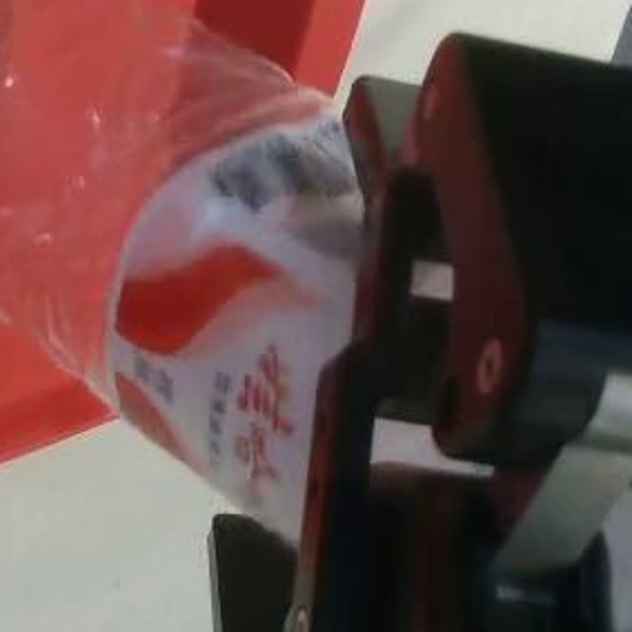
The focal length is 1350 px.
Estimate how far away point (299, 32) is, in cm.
35.8
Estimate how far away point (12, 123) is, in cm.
26.2
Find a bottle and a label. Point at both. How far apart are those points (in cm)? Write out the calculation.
Bottle: at (123, 179), depth: about 23.8 cm
Label: at (232, 294), depth: about 22.0 cm
Offset across the image: about 3.0 cm
Depth offset = 23.8 - 22.0 = 1.8 cm
Distance = sqrt(offset across the image^2 + depth offset^2) = sqrt(3.0^2 + 1.8^2) = 3.5 cm
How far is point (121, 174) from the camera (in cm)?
23.9
